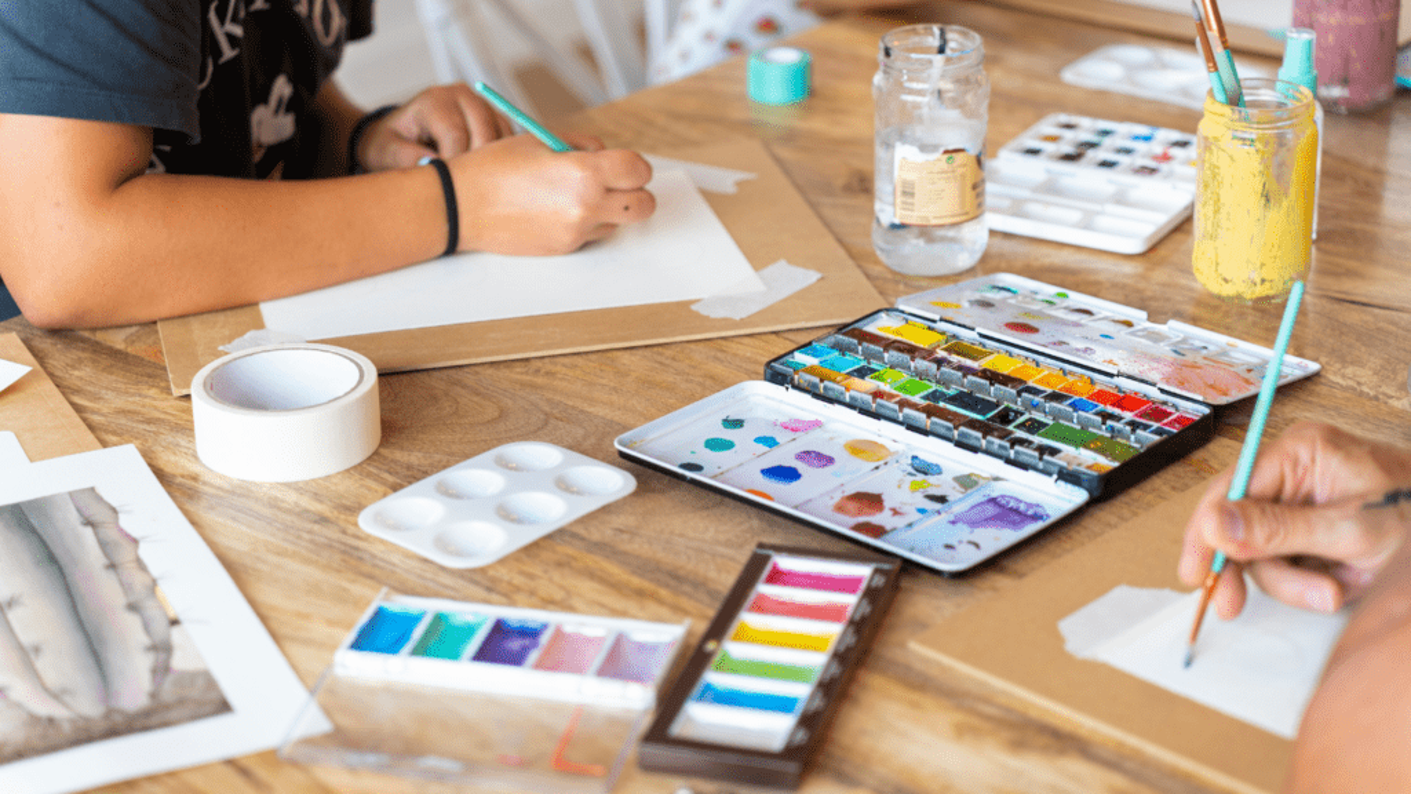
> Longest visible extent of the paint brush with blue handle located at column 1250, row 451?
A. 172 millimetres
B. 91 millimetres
A
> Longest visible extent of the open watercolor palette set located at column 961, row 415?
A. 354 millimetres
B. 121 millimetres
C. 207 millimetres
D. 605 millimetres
A
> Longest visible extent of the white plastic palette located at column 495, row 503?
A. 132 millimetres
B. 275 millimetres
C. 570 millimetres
A
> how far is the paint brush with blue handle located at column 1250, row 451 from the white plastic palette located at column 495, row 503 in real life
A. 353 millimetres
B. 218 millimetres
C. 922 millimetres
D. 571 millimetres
A
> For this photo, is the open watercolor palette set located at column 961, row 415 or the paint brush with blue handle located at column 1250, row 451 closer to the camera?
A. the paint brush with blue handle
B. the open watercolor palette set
A
